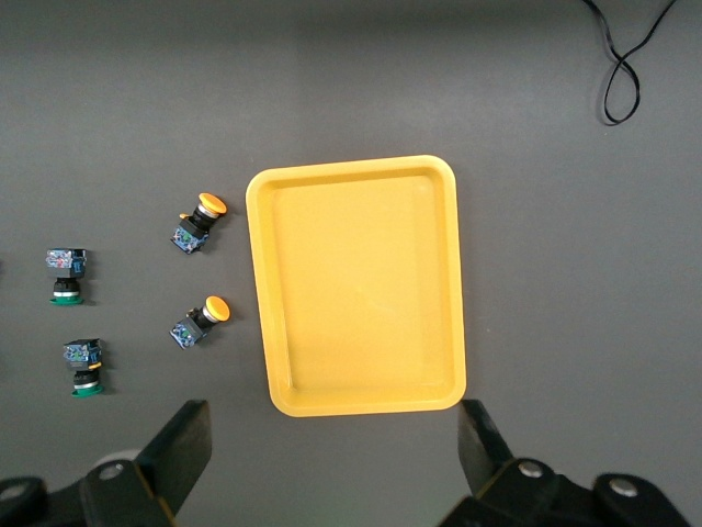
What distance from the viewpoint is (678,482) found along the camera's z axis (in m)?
0.590

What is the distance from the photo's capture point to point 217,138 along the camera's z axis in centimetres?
56.2

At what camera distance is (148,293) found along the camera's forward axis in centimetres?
60.2

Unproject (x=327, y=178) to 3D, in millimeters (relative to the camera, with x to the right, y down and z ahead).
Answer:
(-34, -111, 543)

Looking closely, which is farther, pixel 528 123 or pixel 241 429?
pixel 241 429

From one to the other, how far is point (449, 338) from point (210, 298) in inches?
12.99

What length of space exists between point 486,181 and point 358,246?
7.33 inches

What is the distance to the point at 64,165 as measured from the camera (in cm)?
58.1

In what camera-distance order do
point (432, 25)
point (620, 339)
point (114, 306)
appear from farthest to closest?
point (114, 306), point (620, 339), point (432, 25)

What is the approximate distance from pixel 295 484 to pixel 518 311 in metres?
0.412

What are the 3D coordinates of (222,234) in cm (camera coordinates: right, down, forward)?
(-18.1, -4.2, 58.2)

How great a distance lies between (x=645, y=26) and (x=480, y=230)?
308mm

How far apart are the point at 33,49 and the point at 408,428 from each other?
726mm

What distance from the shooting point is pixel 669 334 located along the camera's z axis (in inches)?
22.04

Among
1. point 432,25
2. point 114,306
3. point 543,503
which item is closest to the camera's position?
point 543,503

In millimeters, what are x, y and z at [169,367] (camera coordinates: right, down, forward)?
(-269, 149, 617)

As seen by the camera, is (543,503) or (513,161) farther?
(513,161)

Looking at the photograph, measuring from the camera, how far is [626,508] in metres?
0.088

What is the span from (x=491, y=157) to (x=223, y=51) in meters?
0.372

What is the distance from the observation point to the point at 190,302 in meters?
0.600

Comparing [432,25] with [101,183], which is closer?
[432,25]

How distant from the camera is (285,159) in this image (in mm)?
560

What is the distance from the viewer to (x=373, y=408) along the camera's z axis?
1.878 feet
